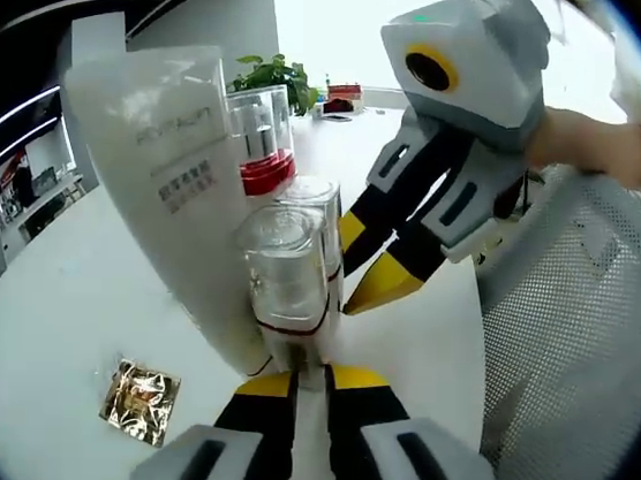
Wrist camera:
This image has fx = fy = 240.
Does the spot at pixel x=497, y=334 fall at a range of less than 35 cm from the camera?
yes
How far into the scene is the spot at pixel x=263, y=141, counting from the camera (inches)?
around 4.0 in
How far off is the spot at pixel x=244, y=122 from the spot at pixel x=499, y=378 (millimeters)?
around 232 mm
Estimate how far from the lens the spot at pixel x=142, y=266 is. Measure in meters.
around 0.250 m
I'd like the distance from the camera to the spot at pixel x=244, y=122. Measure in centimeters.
around 9.2 cm
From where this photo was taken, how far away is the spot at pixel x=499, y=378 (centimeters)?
around 12.5 cm
